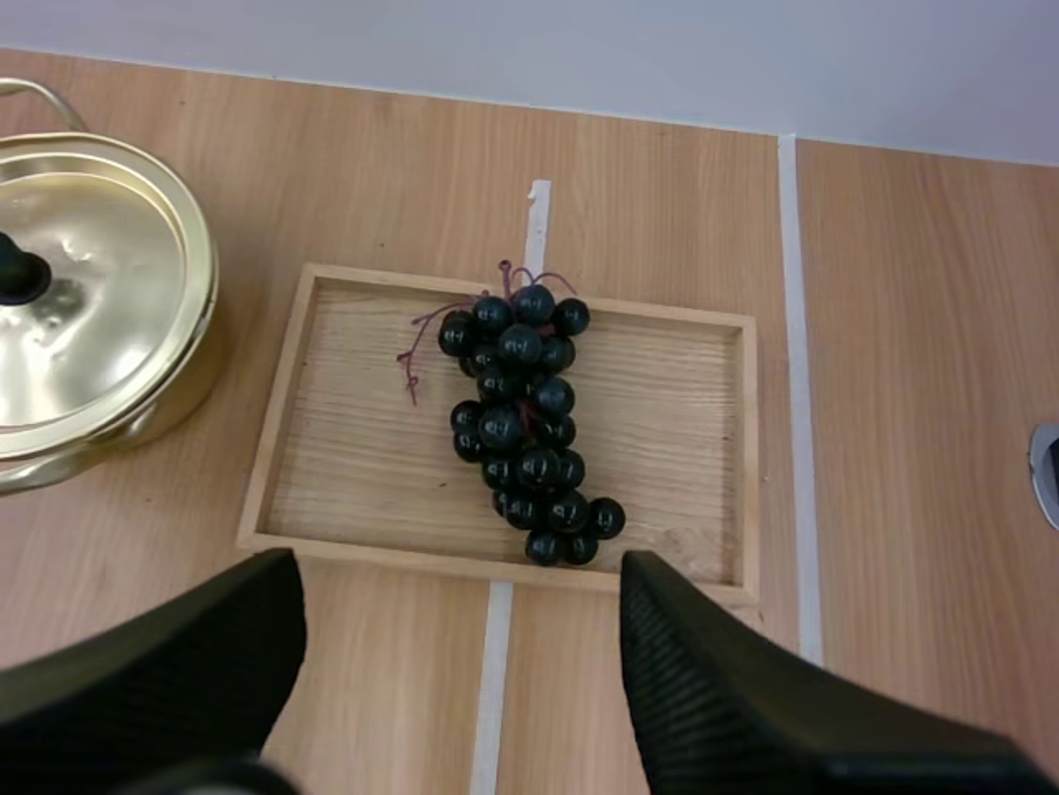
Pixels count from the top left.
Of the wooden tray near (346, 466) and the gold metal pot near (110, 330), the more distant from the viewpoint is the wooden tray.
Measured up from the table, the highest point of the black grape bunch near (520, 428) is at 67 millimeters.
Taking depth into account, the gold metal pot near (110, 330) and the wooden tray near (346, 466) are 127 millimeters apart.
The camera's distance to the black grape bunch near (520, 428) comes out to 305 millimeters.
